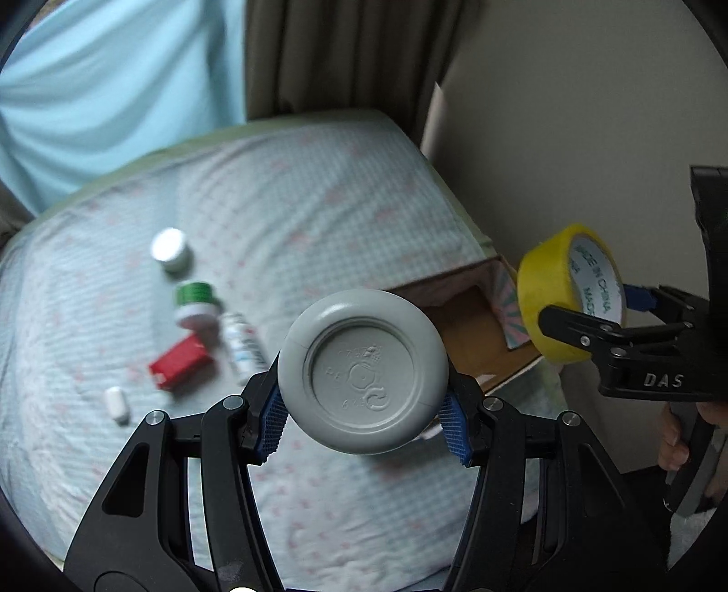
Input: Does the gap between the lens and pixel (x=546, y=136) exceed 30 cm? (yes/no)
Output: Yes.
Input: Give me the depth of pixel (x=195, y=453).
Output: About 6.1 cm.
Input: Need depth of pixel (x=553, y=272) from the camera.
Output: About 13.3 cm.
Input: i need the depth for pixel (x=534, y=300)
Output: About 14.2 cm.
